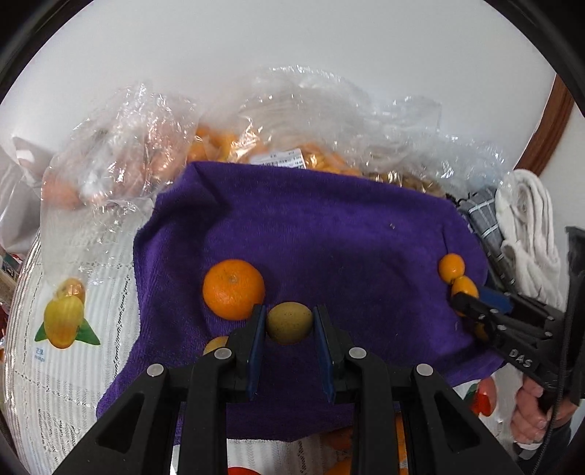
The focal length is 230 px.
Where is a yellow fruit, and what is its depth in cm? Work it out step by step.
Location: (289, 322)
Edge pixels: (289, 301), (289, 344)
Size in pixels = 344 − 301 = 43 px
Physical size ≈ 2.2 cm
Distance = focal length × physical size ÷ size in pixels = 230 × 2.2 ÷ 43 = 11.8 cm
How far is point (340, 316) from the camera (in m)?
0.161
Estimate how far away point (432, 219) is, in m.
0.249
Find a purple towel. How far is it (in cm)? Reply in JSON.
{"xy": [356, 246], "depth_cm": 20.6}
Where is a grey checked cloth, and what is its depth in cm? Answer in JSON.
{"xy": [478, 210], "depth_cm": 25.8}
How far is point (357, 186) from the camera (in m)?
0.222
